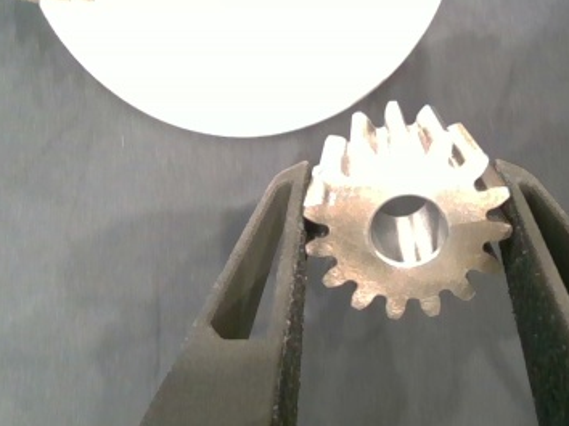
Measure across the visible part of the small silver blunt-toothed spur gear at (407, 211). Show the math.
Real size ≈ 3.9 cm
Edge pixels: (310, 185), (502, 237)
Size in pixels = √((502 - 310)² + (237 - 185)²) = 199 px
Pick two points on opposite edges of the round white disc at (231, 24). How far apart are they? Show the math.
Real size ≈ 12.0 cm
Edge pixels: (52, 24), (428, 24)
Size in pixels = 428 - 52 = 376 px
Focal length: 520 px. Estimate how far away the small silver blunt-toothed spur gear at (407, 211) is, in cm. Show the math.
Depth = focal length × real size / size in pixels = 520 × 3.9 / 199 = 10.2 cm
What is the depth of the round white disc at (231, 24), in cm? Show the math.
Depth = focal length × real size / size in pixels = 520 × 12.0 / 376 = 16.6 cm
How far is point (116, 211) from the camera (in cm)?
18.7
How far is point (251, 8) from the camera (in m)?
0.17
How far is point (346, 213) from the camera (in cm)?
10.1
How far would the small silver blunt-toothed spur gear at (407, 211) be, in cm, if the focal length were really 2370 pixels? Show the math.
Depth = focal length × real size / size in pixels = 2370 × 3.9 / 199 = 46.4 cm
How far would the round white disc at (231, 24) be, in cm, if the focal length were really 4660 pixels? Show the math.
Depth = focal length × real size / size in pixels = 4660 × 12.0 / 376 = 148.7 cm
